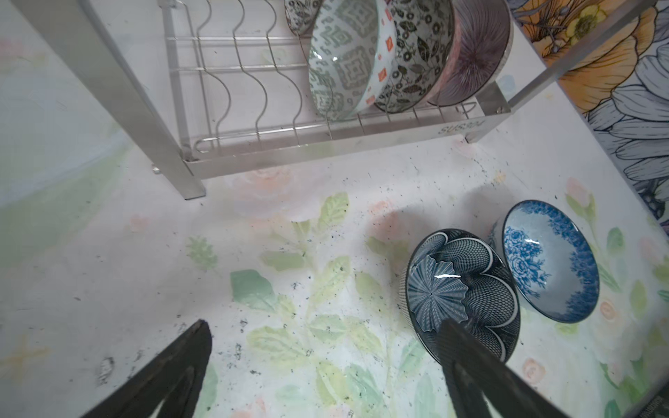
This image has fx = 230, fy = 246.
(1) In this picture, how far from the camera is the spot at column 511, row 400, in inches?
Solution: Close to 2.5 inches.
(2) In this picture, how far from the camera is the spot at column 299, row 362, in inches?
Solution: Close to 8.6 inches.
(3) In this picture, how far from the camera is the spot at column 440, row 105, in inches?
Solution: Close to 11.8 inches.
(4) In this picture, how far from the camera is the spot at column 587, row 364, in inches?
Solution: Close to 10.9 inches.
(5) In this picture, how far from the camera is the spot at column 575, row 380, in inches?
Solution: Close to 10.5 inches.
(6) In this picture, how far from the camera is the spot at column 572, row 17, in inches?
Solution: Close to 18.7 inches.
